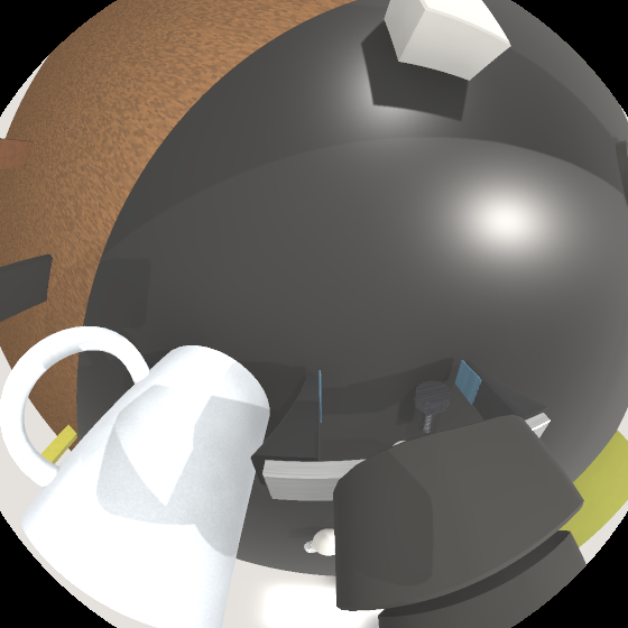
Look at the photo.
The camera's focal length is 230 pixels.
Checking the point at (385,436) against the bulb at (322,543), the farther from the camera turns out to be the bulb at (322,543).
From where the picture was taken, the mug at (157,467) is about 44 mm away.
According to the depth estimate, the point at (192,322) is 103 mm from the camera.
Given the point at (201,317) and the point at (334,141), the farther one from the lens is the point at (201,317).
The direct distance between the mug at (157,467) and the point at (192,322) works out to 72 mm.
